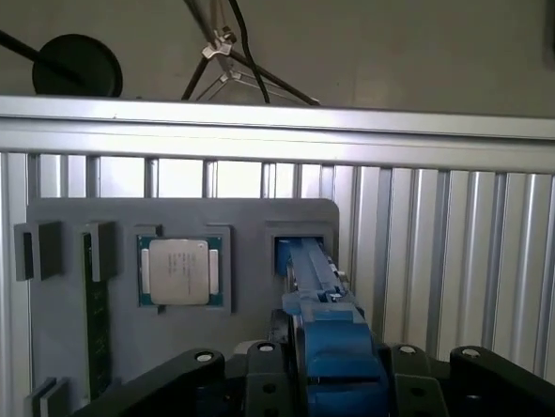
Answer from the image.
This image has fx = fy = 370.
### Compute the depth of the point at (177, 279) in camera coordinates. Report lengths in cm. Roughly is fine. Return JSON.
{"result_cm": 23}

### How much distance separates the camera from the square silver chip at pixel (180, 272) in cm? Roughly is fine. Return JSON.
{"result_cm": 23}

### Of the point at (184, 371) and the point at (74, 134), which is a longer way from the camera? Return JSON.
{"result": "point at (74, 134)"}

### Estimate, in the real 3D scene, the distance from the point at (522, 61) to the square silver chip at pixel (180, 272). Report lengths in cm. Roughly is fine. Return JSON.
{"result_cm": 122}

### Compute the depth of the point at (287, 412) in camera coordinates. Report lengths in cm. Roughly is fine. Return JSON.
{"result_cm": 8}

### Please tell me whether the point at (522, 61) or the point at (96, 378) is farther from the camera. Return JSON.
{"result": "point at (522, 61)"}

